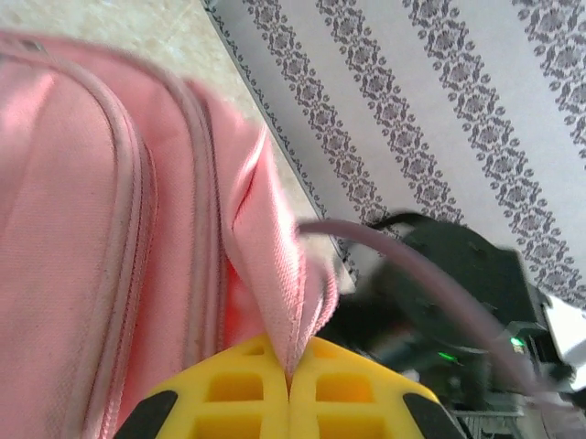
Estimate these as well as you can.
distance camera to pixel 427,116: 26.2 inches
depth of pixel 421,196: 28.6 inches
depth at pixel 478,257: 6.1 inches
